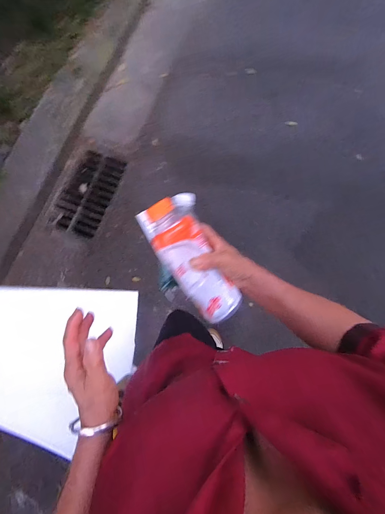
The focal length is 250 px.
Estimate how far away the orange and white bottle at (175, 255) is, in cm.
38.5
